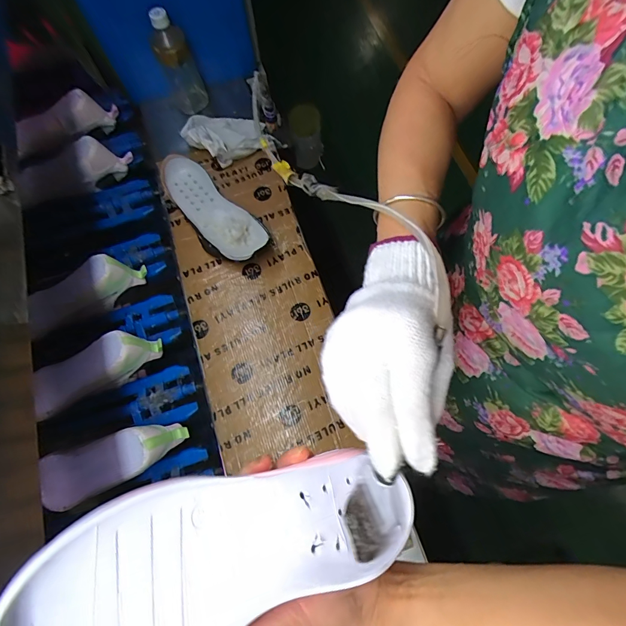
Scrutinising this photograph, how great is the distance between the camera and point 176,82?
0.707 meters

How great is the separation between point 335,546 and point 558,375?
0.184m

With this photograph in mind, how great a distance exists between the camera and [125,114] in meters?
0.783

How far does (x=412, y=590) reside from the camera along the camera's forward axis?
0.250 metres

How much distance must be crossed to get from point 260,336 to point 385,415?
1.348 ft

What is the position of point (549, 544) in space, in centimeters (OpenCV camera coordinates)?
(79.8, 78.2, 124.4)

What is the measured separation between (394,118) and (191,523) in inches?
14.32

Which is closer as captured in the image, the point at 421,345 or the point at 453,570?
the point at 421,345

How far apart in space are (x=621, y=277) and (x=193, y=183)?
26.21 inches

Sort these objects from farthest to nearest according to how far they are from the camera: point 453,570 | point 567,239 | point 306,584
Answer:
point 453,570, point 306,584, point 567,239

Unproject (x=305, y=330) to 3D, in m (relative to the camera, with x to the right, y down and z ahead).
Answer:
(-0.013, 0.030, 0.619)

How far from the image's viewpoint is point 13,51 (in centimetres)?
65.6

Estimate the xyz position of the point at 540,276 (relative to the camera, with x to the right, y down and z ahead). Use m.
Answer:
(0.127, -0.021, 0.206)

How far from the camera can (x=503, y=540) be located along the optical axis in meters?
1.282

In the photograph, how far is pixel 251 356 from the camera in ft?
1.958

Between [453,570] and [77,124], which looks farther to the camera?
[77,124]

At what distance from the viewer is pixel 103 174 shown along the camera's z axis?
71.9cm

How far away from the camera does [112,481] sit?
0.504m

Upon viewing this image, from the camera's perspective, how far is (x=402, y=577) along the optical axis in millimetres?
259

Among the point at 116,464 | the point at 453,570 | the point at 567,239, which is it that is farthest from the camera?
the point at 116,464

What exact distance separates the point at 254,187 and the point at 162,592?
641 mm

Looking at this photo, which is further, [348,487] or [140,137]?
[140,137]

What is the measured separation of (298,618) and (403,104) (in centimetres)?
40.3
